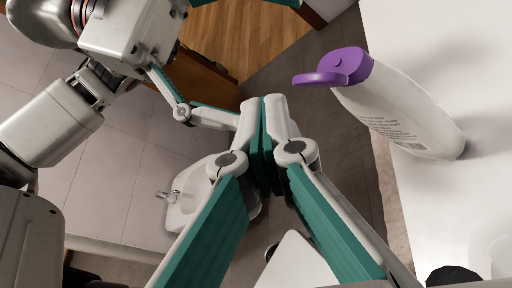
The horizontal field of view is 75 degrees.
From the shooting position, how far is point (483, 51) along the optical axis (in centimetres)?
36.5

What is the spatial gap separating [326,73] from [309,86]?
1.23 inches

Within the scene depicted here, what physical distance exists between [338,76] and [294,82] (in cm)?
3.8

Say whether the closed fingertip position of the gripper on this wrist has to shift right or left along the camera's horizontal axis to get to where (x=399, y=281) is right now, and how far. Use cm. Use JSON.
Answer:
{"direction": "right", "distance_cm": 2.7}

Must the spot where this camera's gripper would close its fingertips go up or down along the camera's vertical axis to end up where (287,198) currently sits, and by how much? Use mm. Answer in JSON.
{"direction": "down", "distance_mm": 30}

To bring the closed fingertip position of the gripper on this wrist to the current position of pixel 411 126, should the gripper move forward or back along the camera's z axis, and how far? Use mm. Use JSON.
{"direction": "forward", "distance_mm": 119}

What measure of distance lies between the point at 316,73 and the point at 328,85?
0.018 m

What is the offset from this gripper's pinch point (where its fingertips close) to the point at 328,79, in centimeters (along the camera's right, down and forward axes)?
(4.6, -3.8, 6.3)

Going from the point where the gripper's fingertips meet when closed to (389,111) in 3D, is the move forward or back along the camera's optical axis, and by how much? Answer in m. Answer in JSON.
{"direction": "forward", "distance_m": 0.105}

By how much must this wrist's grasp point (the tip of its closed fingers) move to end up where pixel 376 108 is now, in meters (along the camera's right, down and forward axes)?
(0.096, -0.022, 0.107)

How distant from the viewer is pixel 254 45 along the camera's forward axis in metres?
2.709

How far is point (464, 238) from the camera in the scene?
0.311 metres

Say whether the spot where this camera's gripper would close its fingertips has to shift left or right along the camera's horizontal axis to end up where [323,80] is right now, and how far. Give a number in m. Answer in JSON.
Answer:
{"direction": "right", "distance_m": 0.043}

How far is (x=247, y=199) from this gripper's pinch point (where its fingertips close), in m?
0.054

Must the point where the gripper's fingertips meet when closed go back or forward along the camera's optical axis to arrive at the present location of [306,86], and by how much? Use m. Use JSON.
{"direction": "forward", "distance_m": 0.095}

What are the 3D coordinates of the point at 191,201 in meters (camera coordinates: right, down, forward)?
(-0.358, 0.319, 1.839)

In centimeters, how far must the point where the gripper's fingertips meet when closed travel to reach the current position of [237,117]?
11.4

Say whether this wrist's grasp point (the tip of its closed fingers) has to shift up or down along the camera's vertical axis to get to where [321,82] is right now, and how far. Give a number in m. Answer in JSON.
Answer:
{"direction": "up", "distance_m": 0.036}

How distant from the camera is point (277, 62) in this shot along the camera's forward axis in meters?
2.333

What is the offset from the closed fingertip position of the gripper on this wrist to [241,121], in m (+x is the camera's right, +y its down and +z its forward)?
(-0.013, -0.003, -0.014)
